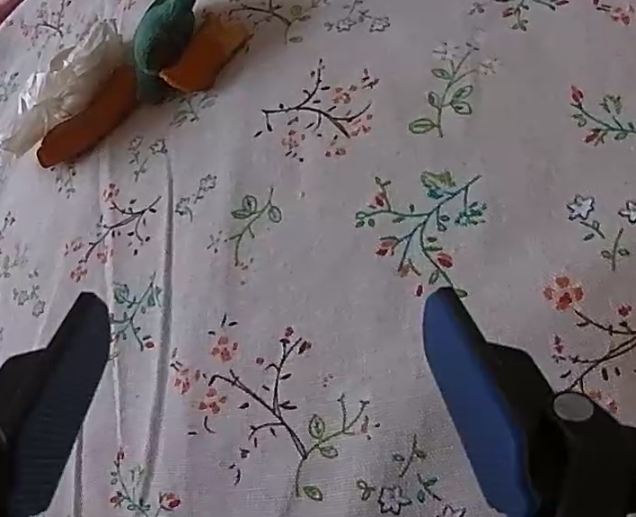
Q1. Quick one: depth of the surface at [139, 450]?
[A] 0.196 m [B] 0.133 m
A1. [A]

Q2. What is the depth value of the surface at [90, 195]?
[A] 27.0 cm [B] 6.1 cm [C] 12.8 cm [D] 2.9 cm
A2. [A]

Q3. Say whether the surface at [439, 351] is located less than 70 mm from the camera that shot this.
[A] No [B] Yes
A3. [A]

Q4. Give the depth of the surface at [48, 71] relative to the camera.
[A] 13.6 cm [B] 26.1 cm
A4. [B]

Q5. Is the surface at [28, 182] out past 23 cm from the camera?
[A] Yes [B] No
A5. [A]

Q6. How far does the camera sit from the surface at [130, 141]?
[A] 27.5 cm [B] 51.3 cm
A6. [A]

